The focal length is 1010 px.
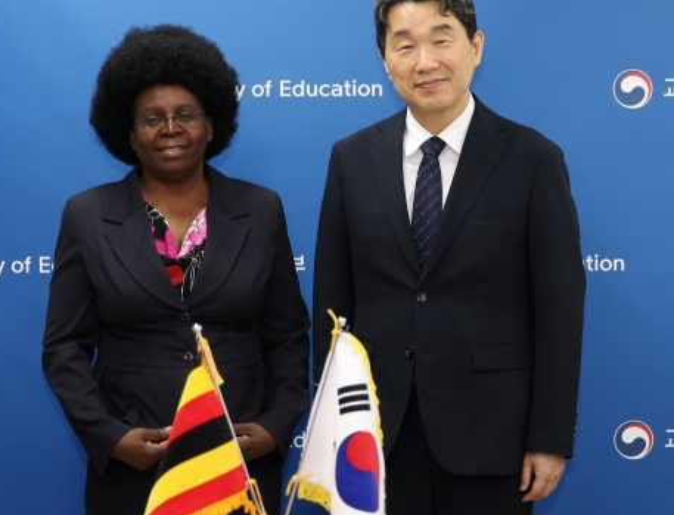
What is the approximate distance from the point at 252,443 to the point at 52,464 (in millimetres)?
1321

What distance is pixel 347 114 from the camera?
10.2ft

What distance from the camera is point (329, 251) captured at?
2231 millimetres

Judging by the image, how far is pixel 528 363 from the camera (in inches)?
83.4

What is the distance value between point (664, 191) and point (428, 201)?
50.4 inches

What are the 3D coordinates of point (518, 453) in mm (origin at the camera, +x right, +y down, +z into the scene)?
(369, 399, 2100)

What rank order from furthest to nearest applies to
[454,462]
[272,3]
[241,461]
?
[272,3] → [454,462] → [241,461]

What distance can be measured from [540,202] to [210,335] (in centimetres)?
74

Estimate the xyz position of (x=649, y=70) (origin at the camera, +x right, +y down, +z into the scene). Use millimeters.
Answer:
(940, -565, 3075)

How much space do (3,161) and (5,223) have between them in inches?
7.5

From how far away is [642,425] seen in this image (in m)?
3.17

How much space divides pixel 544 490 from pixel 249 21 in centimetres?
168

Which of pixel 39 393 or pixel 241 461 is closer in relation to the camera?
pixel 241 461

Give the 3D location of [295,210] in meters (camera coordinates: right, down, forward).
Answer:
(-0.13, -0.15, 3.14)

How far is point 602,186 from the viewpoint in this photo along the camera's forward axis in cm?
311

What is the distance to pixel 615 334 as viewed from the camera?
3148mm

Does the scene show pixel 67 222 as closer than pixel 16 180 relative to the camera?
Yes

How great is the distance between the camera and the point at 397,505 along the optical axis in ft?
6.96

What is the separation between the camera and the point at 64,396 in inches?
83.1

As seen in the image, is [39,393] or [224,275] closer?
[224,275]

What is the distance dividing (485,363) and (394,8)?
765 millimetres

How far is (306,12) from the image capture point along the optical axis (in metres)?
3.06

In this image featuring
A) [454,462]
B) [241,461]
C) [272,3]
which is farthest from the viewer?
[272,3]
